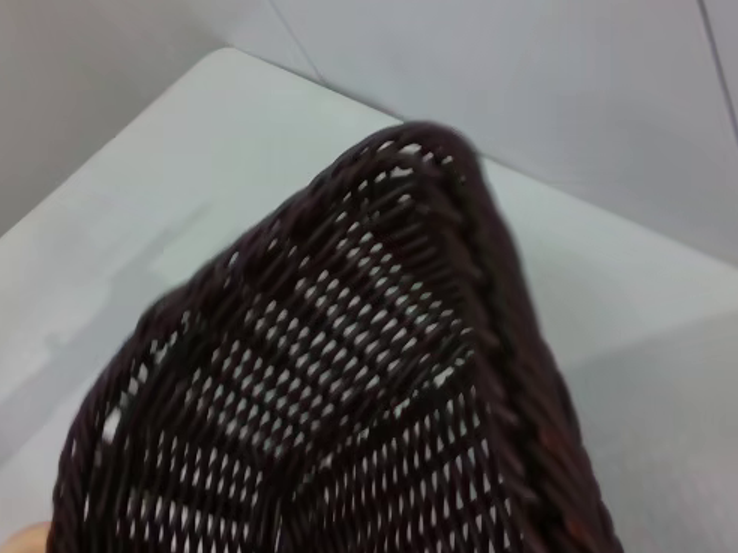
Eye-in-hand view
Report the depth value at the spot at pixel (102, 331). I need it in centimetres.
63.4 centimetres
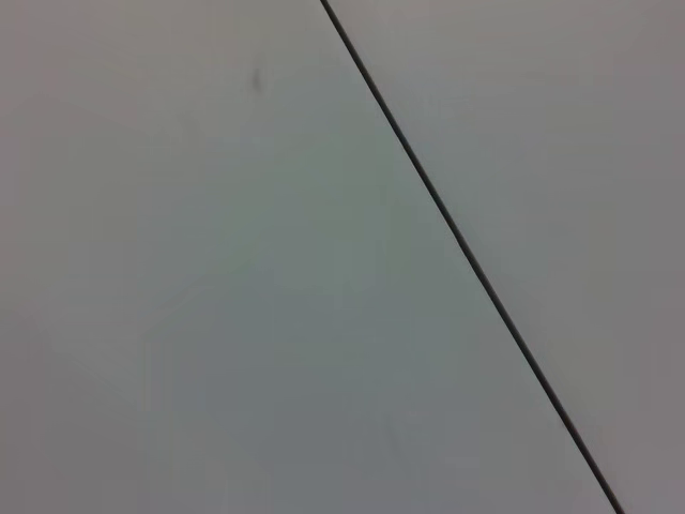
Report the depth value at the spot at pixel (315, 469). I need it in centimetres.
30.5 centimetres
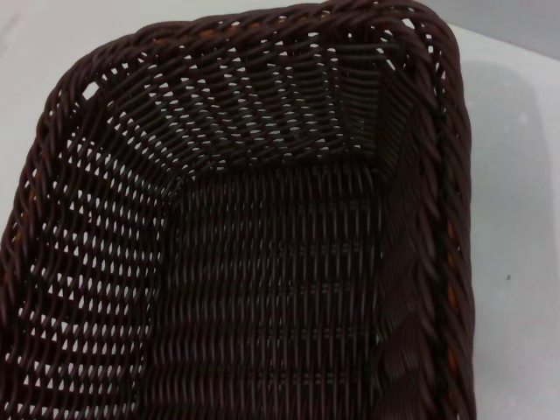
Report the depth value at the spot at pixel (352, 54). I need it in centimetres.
23.3 centimetres
